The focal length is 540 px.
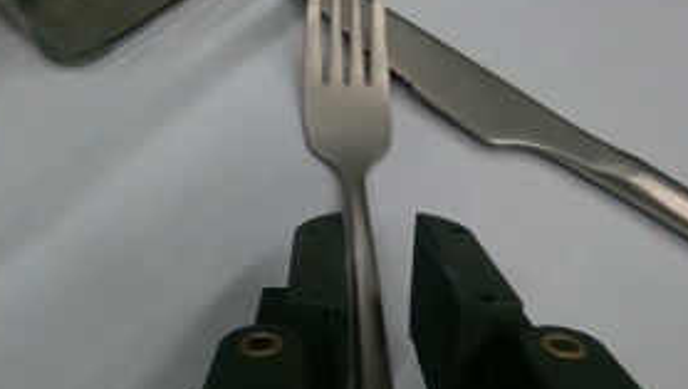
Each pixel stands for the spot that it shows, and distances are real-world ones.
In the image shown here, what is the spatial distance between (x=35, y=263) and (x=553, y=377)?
0.110 meters

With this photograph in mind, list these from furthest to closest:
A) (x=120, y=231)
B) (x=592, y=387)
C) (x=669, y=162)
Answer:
(x=669, y=162) > (x=120, y=231) > (x=592, y=387)

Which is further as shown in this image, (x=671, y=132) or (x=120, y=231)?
(x=671, y=132)

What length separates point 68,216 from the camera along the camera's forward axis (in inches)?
4.94

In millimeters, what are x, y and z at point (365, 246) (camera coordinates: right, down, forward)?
(4, 11, 115)

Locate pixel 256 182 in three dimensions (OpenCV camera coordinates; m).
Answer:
(-0.022, -0.003, 0.135)

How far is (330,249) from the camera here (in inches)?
3.49

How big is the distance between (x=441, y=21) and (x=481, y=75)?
2.7 cm

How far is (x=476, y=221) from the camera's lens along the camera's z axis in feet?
0.442

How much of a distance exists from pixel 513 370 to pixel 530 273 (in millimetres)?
63

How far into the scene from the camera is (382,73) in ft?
0.500

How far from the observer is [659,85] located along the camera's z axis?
0.539 feet

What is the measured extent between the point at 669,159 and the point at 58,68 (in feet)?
0.558

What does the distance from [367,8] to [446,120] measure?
0.141 ft

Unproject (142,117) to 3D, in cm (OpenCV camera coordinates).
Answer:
(-5.3, -2.0, 14.1)

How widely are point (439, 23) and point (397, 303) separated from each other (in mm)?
99

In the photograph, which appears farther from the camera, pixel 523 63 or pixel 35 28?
pixel 523 63

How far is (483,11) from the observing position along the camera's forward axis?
0.173 metres

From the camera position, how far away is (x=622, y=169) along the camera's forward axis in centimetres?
14.0

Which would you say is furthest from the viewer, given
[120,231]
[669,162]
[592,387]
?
[669,162]

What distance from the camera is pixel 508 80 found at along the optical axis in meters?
0.159

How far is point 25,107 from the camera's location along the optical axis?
0.458 feet

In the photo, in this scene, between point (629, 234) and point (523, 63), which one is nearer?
point (629, 234)
